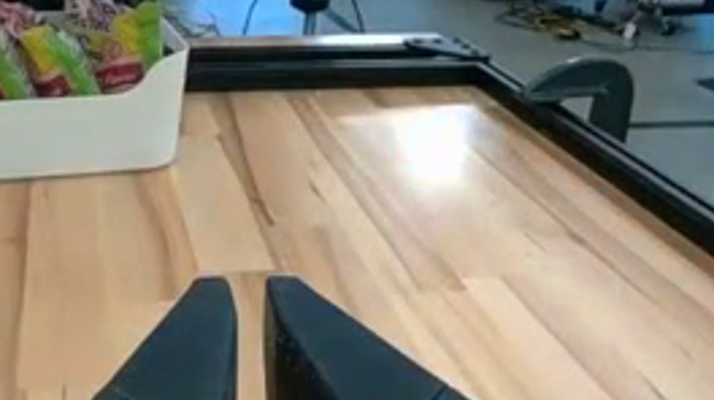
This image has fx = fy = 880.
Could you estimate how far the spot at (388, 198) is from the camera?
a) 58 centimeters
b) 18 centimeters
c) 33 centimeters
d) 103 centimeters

a)

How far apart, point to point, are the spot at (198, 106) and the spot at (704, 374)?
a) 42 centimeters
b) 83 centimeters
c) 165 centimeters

a)

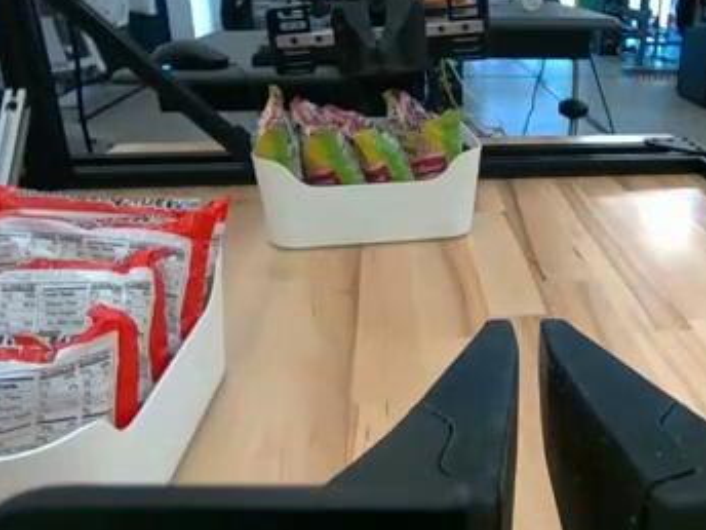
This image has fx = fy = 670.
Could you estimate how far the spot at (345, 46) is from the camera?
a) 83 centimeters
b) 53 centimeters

b)

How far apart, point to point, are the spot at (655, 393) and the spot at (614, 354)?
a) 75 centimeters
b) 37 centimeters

b)

